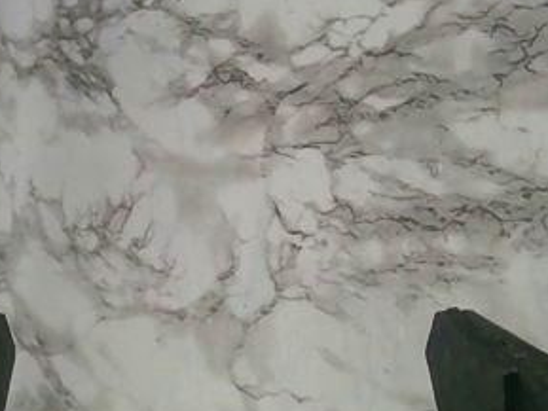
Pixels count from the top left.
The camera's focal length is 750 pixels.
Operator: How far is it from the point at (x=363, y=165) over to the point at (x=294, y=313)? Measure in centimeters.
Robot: about 8.0 cm
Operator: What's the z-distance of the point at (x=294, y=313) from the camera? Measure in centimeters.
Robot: about 35.3 cm
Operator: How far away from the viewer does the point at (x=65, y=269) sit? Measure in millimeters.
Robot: about 525 mm
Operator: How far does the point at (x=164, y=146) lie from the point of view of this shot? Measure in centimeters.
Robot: about 43.3 cm
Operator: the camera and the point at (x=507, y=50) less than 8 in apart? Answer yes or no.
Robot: no
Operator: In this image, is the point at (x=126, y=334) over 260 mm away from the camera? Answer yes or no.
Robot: yes
